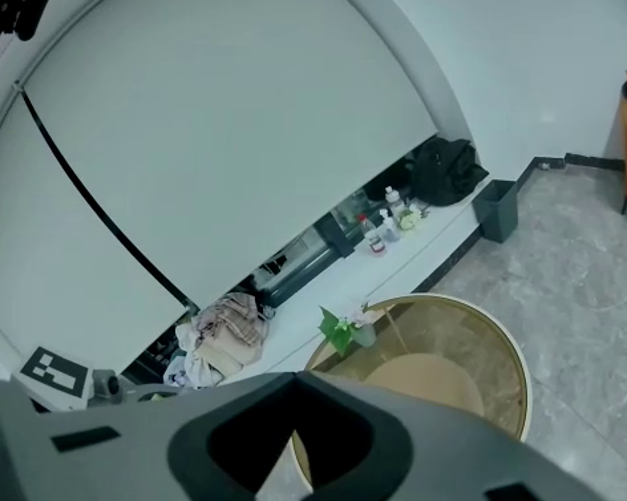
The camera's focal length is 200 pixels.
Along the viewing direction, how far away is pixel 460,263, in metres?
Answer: 1.077 metres.
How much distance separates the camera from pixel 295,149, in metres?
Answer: 0.875 metres.
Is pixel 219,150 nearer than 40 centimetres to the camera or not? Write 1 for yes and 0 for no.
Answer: 0
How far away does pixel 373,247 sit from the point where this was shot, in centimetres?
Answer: 92.4 centimetres.
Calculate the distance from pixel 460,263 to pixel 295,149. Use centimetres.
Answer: 111.1 centimetres.
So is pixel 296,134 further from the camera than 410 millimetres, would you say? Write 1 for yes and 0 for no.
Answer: 1
